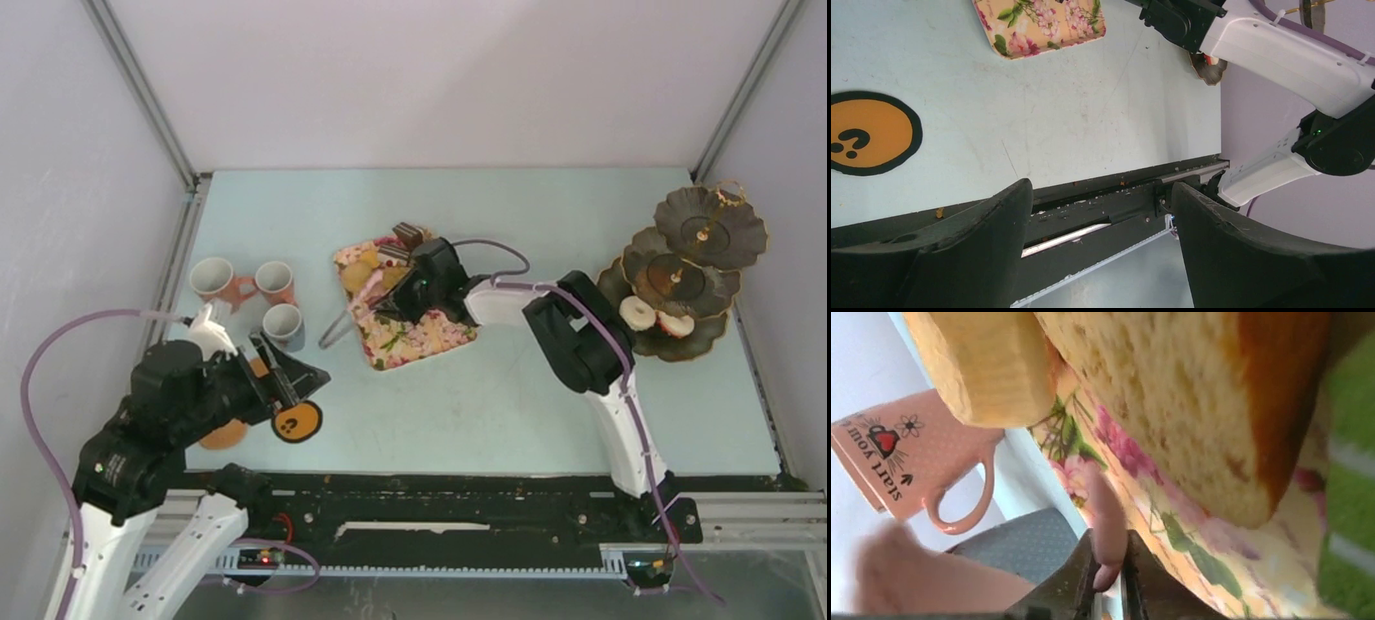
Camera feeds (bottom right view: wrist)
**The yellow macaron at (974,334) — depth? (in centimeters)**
About 12.8cm.

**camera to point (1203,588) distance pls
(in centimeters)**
Roughly 15.3cm from the viewpoint.

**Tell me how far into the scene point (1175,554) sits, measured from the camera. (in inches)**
Around 6.2in.

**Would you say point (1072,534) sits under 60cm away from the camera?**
yes

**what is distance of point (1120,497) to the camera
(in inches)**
Roughly 6.9in.

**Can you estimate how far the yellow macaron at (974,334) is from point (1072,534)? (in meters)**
I'd say 0.178m.

